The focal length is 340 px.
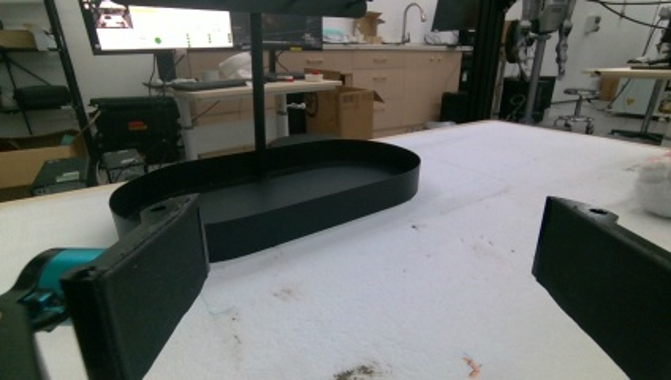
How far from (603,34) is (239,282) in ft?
15.543

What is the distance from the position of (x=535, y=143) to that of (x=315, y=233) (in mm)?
448

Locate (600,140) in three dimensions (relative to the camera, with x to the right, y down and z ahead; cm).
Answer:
(43.7, -8.3, 56.2)

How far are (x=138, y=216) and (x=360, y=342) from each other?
0.236 metres

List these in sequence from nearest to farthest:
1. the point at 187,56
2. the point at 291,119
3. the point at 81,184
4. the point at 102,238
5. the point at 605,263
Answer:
the point at 605,263 → the point at 102,238 → the point at 81,184 → the point at 187,56 → the point at 291,119

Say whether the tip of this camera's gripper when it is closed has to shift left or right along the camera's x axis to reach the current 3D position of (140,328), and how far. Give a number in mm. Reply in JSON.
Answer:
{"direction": "left", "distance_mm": 45}

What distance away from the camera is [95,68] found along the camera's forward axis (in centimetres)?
245.2

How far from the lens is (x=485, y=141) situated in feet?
1.832

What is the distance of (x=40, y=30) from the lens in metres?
2.231

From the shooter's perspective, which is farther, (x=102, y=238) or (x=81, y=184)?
(x=81, y=184)

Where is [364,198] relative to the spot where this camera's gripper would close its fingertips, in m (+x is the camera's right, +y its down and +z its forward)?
(0.015, 0.000, 0.183)

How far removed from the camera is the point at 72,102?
2.254m

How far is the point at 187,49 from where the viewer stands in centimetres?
154.9

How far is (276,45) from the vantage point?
6.194 feet

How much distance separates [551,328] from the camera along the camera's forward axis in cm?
18.0

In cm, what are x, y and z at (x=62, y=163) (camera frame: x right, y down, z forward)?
(-114.5, -11.0, 142.6)

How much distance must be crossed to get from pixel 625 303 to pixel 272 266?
19.8 cm

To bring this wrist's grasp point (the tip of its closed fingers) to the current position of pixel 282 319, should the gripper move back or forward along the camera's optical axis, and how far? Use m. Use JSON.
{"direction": "forward", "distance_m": 0.074}

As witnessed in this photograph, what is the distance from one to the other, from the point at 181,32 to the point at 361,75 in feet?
5.143

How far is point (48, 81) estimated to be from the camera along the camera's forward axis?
2.350 metres

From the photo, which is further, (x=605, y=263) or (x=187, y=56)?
(x=187, y=56)

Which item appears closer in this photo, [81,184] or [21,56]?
[81,184]

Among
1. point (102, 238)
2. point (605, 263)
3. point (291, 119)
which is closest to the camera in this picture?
point (605, 263)

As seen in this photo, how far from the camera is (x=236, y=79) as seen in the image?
1573 millimetres

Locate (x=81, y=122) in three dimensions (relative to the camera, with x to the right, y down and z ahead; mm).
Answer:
(-1705, -452, 2283)

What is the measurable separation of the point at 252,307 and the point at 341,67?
2666mm

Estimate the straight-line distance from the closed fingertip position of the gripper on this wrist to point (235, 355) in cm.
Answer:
10.7
